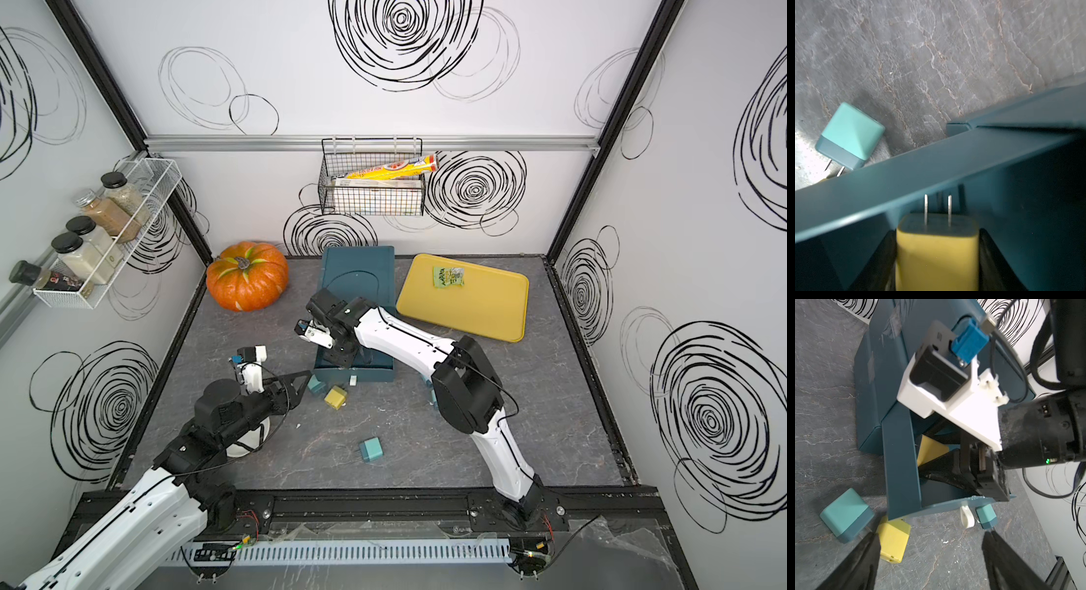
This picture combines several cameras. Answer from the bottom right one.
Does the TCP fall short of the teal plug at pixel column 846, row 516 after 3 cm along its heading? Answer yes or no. yes
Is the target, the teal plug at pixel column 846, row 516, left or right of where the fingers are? For the teal plug at pixel column 846, row 516, it's left.
